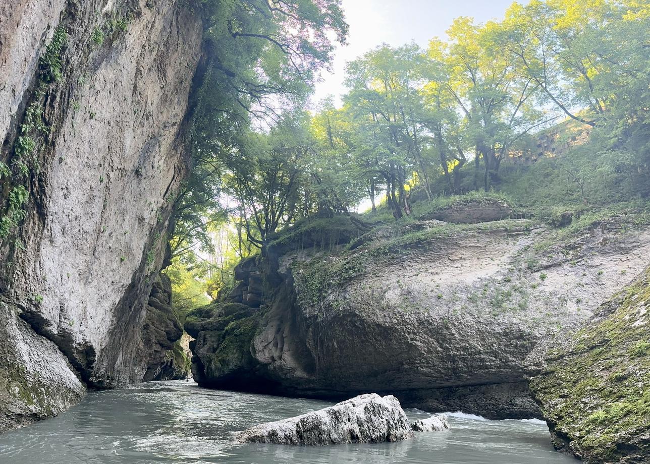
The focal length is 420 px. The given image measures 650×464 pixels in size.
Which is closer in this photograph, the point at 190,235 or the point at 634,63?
the point at 634,63

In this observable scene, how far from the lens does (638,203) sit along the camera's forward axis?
52.7 feet

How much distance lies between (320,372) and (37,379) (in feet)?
33.0

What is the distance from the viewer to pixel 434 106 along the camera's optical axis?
26.8 metres

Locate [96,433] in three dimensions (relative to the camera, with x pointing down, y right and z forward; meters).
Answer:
(3.10, -3.51, 6.50)

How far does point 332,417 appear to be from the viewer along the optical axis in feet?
22.5

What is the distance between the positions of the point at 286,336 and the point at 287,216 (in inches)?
456

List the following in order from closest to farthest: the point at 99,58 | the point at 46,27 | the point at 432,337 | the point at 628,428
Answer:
1. the point at 628,428
2. the point at 46,27
3. the point at 99,58
4. the point at 432,337

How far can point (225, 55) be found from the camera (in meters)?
16.7

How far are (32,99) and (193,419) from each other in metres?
6.93

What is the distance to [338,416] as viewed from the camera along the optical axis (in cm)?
693

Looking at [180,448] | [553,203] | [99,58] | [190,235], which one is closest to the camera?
[180,448]

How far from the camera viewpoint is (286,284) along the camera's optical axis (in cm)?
2139

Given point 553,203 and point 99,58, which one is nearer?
point 99,58

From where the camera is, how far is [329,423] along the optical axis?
674cm

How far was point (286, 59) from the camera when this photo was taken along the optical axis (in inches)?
735

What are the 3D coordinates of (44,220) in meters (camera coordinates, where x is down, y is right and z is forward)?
(-0.24, -5.82, 8.78)

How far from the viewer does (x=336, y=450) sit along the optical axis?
6.09 meters

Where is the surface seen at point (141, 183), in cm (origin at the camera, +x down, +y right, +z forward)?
(-157, -593, 1366)

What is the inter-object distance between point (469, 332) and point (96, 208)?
11486 mm

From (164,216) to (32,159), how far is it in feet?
29.0

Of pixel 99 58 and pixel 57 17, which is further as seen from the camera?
pixel 99 58

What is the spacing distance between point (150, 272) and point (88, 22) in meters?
10.9
